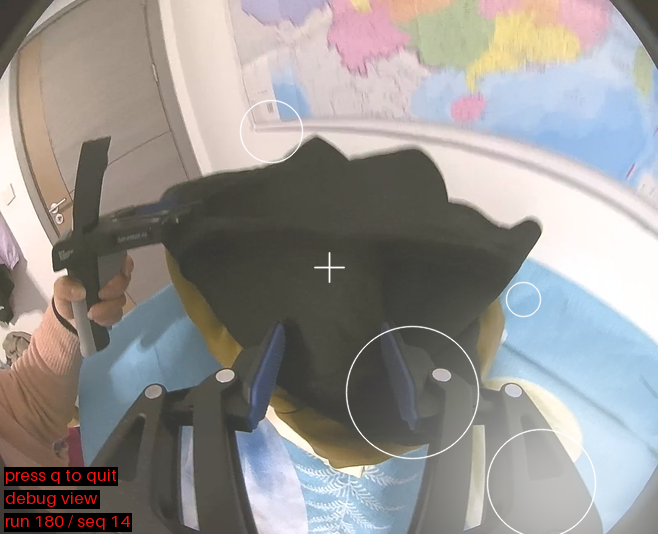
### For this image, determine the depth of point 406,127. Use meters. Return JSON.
{"answer_m": 0.242}

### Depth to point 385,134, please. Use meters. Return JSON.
{"answer_m": 0.270}

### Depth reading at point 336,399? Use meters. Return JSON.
{"answer_m": 0.102}

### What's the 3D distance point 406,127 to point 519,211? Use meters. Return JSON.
{"answer_m": 0.149}

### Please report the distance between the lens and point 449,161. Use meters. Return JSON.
{"answer_m": 0.226}

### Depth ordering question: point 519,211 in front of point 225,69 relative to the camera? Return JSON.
{"answer": true}

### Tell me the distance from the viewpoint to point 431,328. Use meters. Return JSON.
{"answer_m": 0.121}

